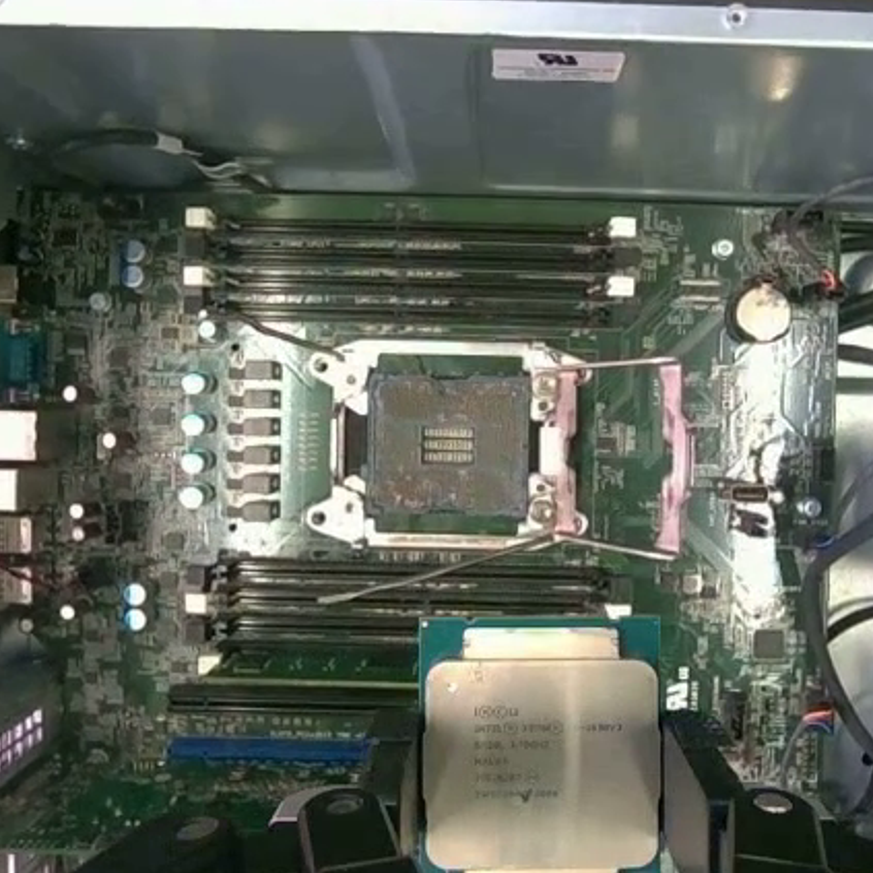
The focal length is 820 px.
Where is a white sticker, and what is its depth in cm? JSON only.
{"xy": [510, 62], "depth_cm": 19.0}
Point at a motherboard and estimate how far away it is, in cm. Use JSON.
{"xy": [322, 424], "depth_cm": 30.2}
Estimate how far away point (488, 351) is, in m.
0.302
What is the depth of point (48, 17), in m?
0.151
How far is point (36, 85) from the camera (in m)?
0.207
